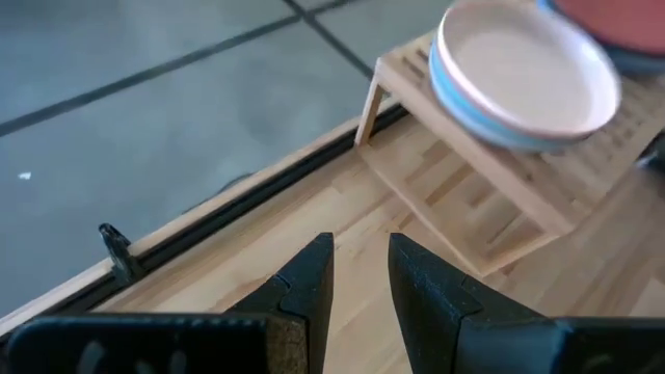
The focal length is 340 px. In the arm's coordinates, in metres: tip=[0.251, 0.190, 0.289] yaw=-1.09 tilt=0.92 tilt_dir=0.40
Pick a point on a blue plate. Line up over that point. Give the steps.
Blue plate: at (480, 117)
Spot straight below the gripper: (317, 357)
Offset right in the image ≈ 0.133 m
Offset up in the image ≈ 0.174 m
Image right, in the arm's axes = (cos(yaw), sin(yaw)) = (cos(-1.09), sin(-1.09)) = (0.462, -0.887)
Image up, in the arm's axes = (-sin(yaw), cos(yaw)) = (0.887, 0.462)
Move = offset right × image right + offset up × image up = 0.133 × (0.462, -0.887) + 0.174 × (0.887, 0.462) = (0.216, -0.038) m
Goal = tip + move = (0.251, 0.190) + (0.216, -0.038) = (0.467, 0.152) m
Distance to move = √(0.216² + (-0.038)²) = 0.219 m
Lined up before moving (within 0.02 m)? 0.219 ≥ 0.02, so no
